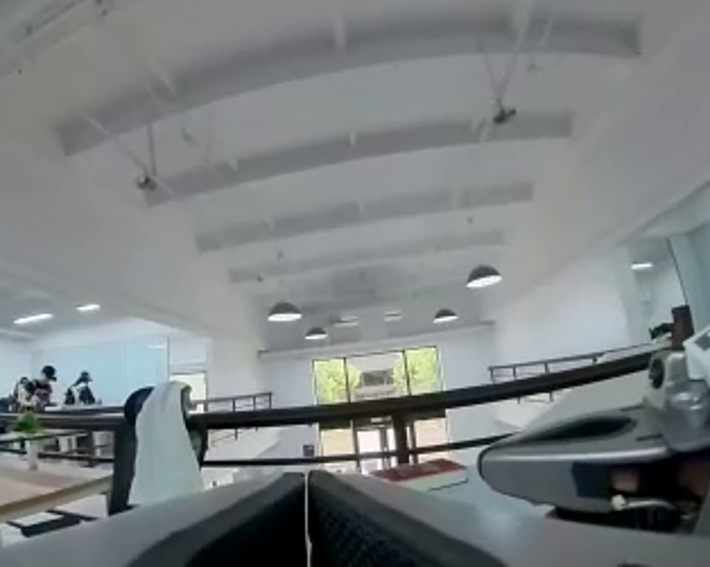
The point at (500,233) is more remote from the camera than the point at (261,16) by 405cm.
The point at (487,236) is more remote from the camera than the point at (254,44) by 382cm.
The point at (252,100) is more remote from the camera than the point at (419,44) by 43cm.
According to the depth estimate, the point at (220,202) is 441cm from the camera.
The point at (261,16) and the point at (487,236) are 521cm apart.
